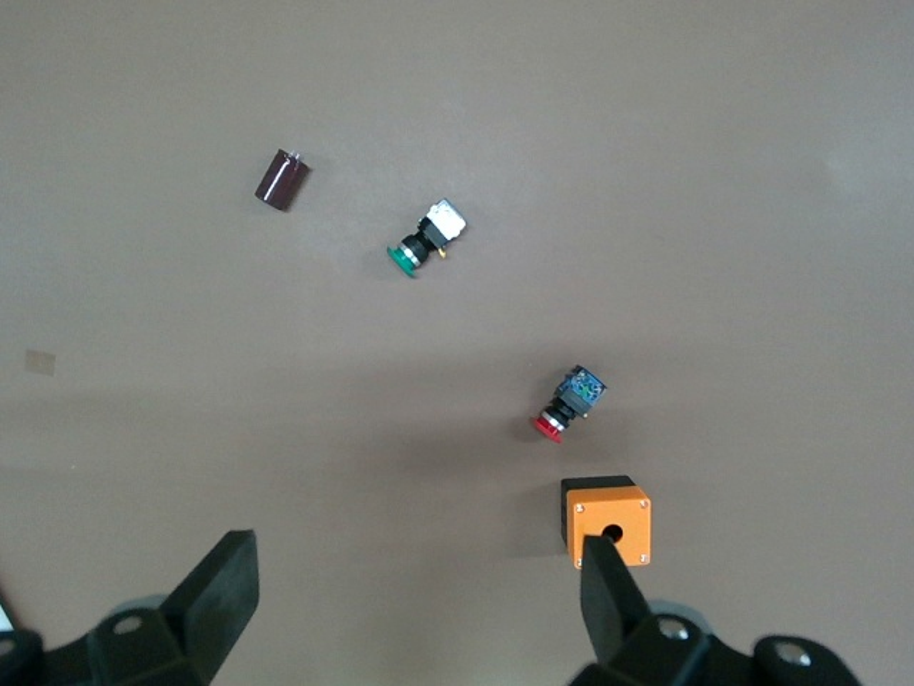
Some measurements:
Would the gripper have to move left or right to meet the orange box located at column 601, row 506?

That's right.

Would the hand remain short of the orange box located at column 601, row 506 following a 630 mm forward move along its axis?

nope

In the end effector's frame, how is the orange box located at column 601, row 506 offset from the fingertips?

You'd move 152 mm right, 141 mm down and 360 mm forward.

